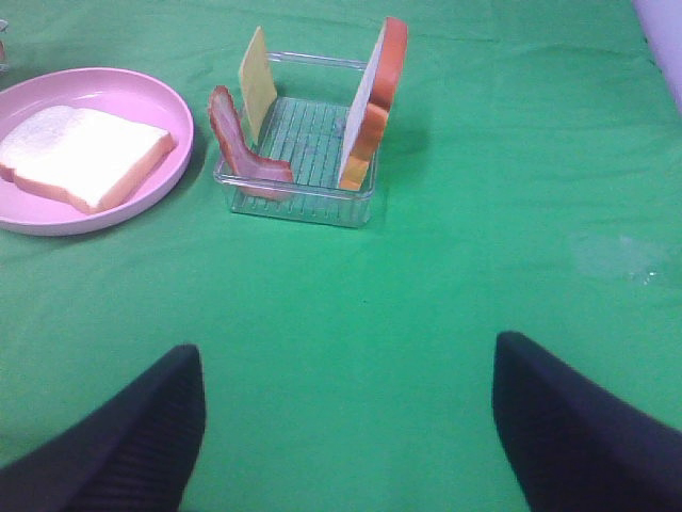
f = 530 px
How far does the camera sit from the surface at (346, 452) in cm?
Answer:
34
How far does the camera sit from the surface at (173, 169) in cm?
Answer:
49
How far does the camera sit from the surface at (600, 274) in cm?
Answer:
45
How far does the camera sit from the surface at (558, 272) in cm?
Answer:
45
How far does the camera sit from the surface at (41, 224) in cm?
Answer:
41
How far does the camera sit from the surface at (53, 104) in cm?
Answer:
53
